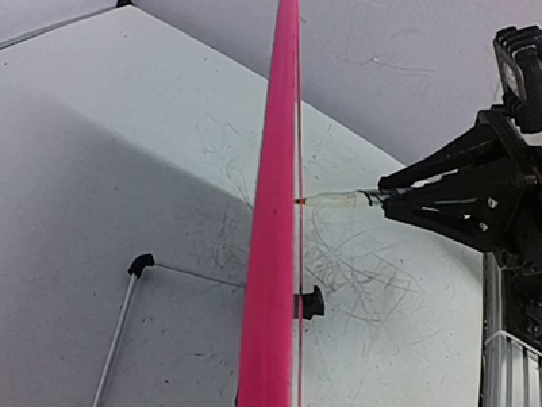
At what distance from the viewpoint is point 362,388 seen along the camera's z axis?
1.264 ft

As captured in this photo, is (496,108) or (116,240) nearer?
(496,108)

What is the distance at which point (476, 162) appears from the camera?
10.38 inches

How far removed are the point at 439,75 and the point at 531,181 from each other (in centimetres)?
48.1

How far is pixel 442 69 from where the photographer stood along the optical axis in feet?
2.145

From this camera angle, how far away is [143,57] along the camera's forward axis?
63.1 cm

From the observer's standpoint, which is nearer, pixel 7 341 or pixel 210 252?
pixel 7 341

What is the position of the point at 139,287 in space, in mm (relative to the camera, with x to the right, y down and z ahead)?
(-109, 69, 368)

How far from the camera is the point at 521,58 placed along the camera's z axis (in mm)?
190

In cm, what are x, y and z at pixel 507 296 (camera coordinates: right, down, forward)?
(31.7, 12.4, 55.2)

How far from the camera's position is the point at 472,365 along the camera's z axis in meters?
0.460

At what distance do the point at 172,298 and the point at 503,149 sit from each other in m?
0.278

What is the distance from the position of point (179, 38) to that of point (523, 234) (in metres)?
0.628

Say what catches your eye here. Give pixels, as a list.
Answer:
- thin wire stand (114, 349)

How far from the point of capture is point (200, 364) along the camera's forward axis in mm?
342

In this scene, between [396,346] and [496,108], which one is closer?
[496,108]

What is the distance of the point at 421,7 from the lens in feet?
2.035

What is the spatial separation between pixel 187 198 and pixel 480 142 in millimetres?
298
